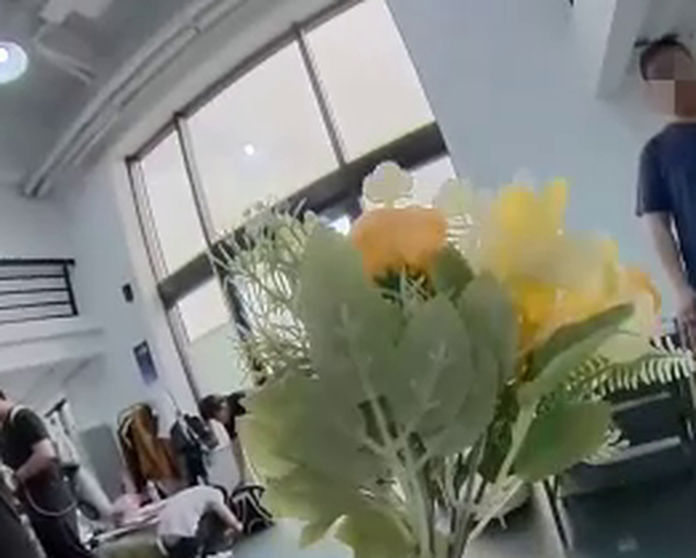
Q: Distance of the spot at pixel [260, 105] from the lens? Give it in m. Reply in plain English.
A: The spot at pixel [260, 105] is at a depth of 3.523 meters.
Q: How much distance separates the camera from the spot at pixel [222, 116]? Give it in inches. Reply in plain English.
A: The spot at pixel [222, 116] sits 144.9 inches from the camera.
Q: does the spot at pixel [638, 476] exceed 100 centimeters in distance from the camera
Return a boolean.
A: True
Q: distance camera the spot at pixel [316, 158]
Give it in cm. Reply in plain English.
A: The spot at pixel [316, 158] is at a depth of 329.8 centimeters.
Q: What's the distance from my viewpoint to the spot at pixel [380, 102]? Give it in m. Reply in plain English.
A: The camera sees the spot at pixel [380, 102] at a depth of 3.094 meters.
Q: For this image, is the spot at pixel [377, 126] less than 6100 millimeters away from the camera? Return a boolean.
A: True
